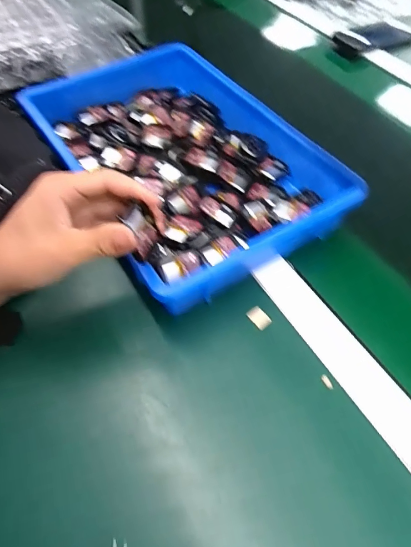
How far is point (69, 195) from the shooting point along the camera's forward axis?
28.8cm

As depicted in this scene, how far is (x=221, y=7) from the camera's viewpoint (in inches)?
43.74

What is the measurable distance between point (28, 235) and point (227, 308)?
0.195m

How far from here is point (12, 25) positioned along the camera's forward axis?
486 mm

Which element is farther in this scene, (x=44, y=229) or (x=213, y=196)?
(x=213, y=196)

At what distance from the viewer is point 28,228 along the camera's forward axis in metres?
0.285

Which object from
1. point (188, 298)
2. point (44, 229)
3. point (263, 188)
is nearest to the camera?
point (44, 229)

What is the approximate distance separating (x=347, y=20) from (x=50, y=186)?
2.735ft

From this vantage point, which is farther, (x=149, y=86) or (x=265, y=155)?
(x=149, y=86)

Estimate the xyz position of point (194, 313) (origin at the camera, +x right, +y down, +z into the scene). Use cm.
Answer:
(-1.2, 4.1, 39.5)

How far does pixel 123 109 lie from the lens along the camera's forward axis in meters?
0.536

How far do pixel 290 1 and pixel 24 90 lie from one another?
633mm

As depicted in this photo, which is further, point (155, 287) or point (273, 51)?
point (273, 51)

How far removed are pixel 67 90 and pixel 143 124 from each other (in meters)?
0.113

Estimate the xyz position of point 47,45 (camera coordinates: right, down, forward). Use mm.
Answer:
(-201, -290, 498)

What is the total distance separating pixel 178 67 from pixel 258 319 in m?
0.410

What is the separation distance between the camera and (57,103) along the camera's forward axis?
0.517 m

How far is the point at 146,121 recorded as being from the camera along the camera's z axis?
50.1cm

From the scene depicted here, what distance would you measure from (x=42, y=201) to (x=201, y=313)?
0.599 feet

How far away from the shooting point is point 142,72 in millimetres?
555

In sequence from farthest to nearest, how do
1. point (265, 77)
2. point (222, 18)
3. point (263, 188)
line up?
point (265, 77) → point (222, 18) → point (263, 188)

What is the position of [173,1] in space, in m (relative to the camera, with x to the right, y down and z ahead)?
(-0.094, -0.802, 1.151)

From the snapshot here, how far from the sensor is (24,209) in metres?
0.288
